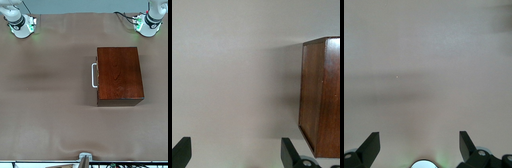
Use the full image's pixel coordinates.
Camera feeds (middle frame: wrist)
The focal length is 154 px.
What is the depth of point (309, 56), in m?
0.505
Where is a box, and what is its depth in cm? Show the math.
Position in the image: (339, 98)
Opposite edges: (334, 37), (334, 158)
Size in the image = 158 - 37 = 121 px
Actual size ≈ 33.8 cm
Distance = focal length * actual size / size in the image = 154 * 33.8 / 121 = 43.0 cm
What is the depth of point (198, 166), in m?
0.743
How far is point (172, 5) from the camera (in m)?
0.596
